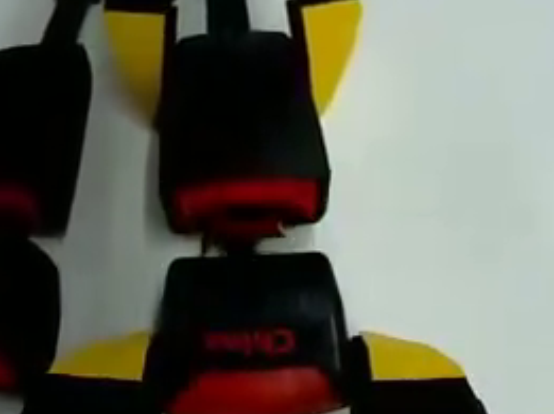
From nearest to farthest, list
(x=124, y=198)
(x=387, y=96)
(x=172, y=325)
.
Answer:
1. (x=172, y=325)
2. (x=124, y=198)
3. (x=387, y=96)

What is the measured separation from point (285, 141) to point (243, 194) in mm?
22

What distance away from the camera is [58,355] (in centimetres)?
13.3

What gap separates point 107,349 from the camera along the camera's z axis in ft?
0.317

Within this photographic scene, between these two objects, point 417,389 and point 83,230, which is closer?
point 417,389

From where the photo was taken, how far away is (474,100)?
192 millimetres

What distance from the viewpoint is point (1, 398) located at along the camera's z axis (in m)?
0.124

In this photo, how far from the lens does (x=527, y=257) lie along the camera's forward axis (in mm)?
161

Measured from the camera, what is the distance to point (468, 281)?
0.513ft

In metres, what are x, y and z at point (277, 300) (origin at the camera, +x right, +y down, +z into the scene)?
(0.000, 0.025, 0.119)

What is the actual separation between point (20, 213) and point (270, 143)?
85 millimetres

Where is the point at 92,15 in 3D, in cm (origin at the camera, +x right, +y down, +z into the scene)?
(-9.4, -9.4, 19.9)

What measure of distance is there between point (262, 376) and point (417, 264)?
76mm

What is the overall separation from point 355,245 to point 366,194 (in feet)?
0.069

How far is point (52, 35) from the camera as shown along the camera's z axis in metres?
0.182

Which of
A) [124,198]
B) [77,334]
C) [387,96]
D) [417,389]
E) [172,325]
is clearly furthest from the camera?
[387,96]

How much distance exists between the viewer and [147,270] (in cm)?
15.0

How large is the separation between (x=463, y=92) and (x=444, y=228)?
0.072 m

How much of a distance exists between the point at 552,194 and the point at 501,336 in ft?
0.229

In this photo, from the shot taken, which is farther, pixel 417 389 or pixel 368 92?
pixel 368 92

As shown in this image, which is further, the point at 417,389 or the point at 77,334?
the point at 77,334

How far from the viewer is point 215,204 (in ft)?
0.448

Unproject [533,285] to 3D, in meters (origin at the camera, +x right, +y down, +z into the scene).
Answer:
(0.101, 0.035, 0.156)
